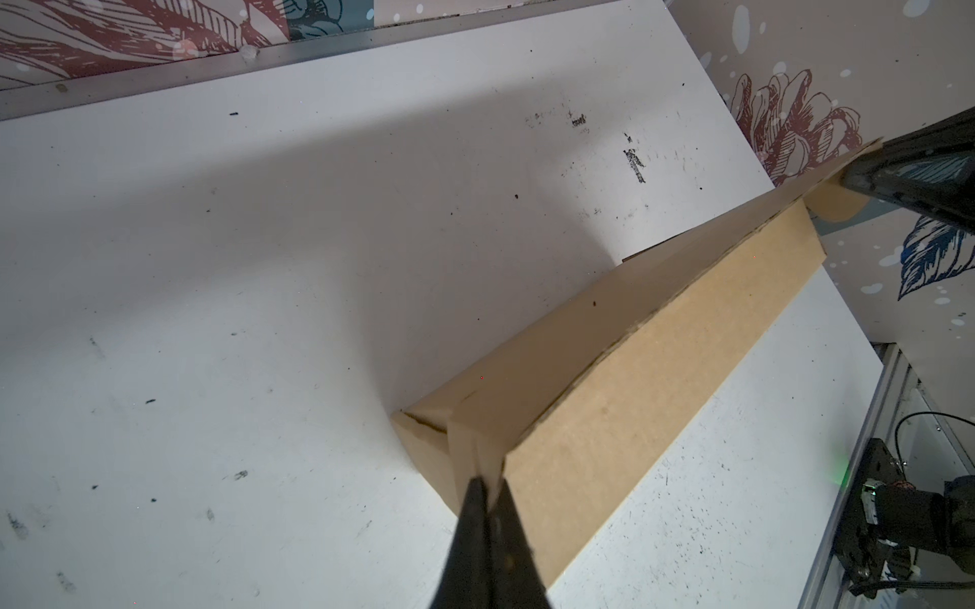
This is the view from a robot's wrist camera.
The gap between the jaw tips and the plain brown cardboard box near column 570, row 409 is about 4.5 cm.
